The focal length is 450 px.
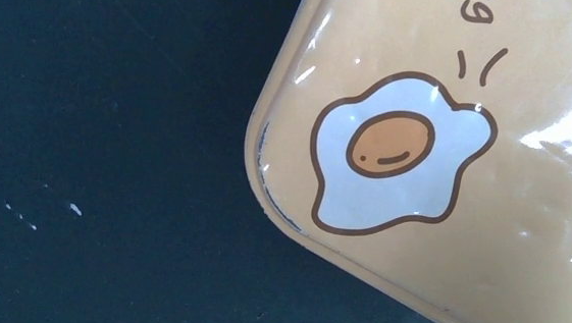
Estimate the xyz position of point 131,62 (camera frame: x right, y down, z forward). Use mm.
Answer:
(-52, -34, 158)

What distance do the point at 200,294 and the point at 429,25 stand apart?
13.2 cm

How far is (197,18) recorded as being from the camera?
149 mm

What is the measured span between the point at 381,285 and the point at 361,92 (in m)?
0.038

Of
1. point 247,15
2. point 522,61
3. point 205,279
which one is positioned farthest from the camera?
point 205,279

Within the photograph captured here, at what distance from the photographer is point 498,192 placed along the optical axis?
78 millimetres

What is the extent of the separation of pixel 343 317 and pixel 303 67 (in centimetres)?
10.6

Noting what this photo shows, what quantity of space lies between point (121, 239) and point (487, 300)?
0.135m

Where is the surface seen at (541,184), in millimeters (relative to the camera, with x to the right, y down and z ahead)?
(47, 4, 76)

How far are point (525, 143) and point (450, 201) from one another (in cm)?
1.7

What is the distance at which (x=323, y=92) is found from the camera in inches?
3.18

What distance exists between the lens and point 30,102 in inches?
6.77

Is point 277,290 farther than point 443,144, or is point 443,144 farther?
point 277,290

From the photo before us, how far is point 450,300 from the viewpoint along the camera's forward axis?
8.3cm

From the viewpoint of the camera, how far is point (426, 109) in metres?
0.078

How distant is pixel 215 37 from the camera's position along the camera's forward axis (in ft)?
0.488

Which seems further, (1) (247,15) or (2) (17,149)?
(2) (17,149)

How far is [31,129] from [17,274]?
0.060 meters

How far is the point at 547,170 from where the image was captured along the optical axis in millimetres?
75

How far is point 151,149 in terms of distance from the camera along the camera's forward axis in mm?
163

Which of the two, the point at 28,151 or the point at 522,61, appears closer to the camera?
the point at 522,61

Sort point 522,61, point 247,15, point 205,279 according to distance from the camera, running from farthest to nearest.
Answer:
point 205,279 > point 247,15 > point 522,61

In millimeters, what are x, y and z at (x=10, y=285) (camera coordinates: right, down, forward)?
(-109, 50, 191)
